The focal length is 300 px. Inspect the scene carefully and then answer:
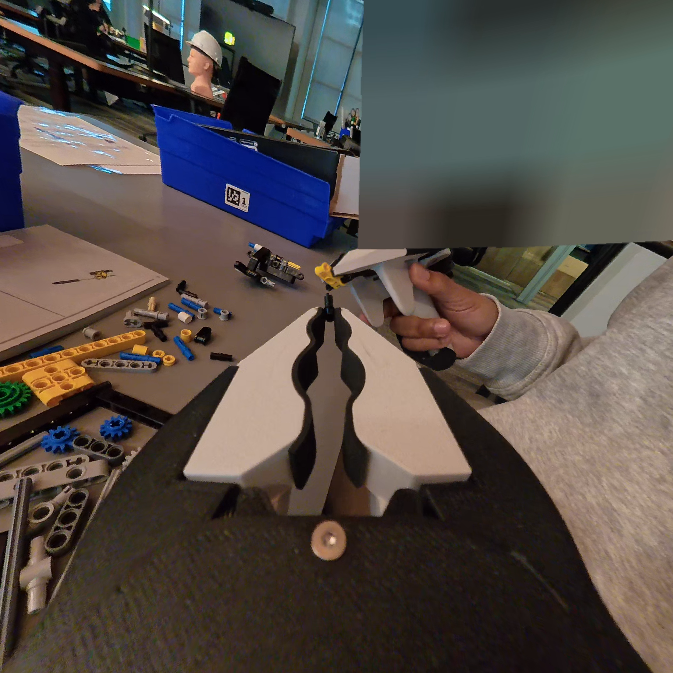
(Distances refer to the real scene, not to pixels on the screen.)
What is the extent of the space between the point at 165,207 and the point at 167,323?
0.866 feet

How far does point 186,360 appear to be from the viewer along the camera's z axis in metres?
0.214

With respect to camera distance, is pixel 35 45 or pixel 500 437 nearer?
pixel 500 437

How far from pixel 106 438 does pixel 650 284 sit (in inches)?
14.00

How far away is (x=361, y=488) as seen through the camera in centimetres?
18.7

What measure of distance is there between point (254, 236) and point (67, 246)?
0.742 feet

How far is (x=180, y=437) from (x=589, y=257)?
467.5cm

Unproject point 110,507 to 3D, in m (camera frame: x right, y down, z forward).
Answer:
(-0.044, 0.033, 0.058)

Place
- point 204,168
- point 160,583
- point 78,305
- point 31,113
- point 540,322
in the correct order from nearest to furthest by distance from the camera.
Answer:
point 160,583 → point 78,305 → point 540,322 → point 204,168 → point 31,113

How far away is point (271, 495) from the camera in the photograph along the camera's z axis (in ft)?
0.227

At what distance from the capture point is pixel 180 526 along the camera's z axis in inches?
2.17

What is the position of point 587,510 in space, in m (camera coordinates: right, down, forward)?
(0.132, 0.091, 0.156)

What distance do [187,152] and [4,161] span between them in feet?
0.857

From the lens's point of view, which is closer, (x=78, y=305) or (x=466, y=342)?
(x=78, y=305)

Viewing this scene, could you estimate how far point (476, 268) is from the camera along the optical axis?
14.136ft

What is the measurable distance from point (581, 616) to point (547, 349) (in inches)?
10.83

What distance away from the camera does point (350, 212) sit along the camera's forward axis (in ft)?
1.612

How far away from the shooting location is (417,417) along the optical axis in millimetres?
78

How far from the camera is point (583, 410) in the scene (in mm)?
193

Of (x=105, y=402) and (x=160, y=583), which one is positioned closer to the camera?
(x=160, y=583)

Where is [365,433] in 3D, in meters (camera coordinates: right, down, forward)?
(0.007, 0.024, 0.073)

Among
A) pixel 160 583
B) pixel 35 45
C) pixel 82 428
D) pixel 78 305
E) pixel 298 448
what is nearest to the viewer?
pixel 160 583

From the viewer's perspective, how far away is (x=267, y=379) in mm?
90
